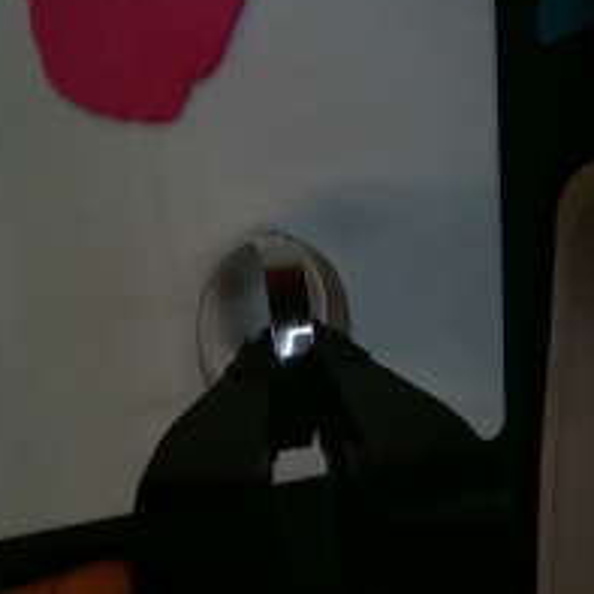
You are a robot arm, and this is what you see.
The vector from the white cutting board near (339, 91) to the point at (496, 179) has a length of 7.6 centimeters.
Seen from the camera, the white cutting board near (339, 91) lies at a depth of 20.1 centimeters.
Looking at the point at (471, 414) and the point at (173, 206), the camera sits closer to the point at (173, 206).
